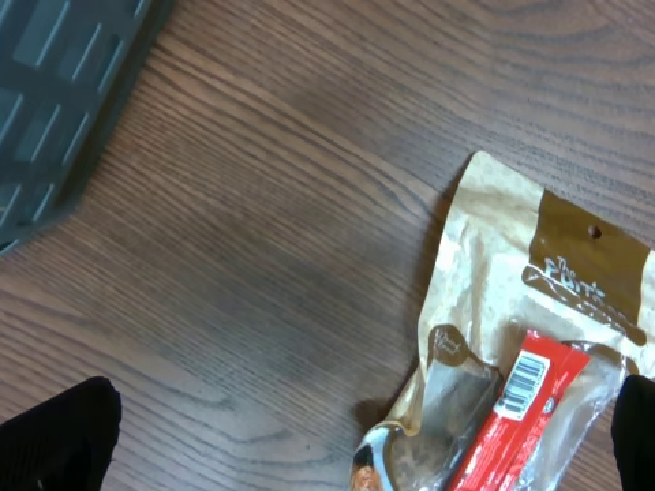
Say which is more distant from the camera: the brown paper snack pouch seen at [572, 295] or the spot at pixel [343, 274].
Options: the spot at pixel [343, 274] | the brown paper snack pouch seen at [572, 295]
the spot at pixel [343, 274]
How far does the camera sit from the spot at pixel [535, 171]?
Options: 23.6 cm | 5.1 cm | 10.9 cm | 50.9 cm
23.6 cm
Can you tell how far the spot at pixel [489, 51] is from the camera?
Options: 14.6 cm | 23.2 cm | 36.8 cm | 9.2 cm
23.2 cm
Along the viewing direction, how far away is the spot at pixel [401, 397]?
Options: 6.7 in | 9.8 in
9.8 in
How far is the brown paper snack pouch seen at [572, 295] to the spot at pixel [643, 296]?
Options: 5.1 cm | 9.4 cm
5.1 cm
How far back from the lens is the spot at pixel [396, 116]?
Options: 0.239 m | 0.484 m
0.239 m
